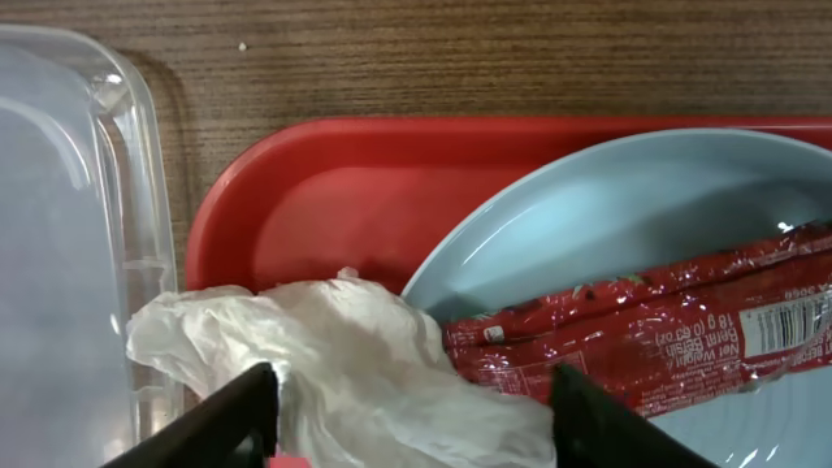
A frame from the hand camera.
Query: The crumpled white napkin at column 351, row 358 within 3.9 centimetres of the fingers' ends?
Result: yes
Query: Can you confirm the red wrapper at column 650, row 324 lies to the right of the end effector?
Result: yes
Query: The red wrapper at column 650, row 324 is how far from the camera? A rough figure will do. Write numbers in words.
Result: twelve centimetres
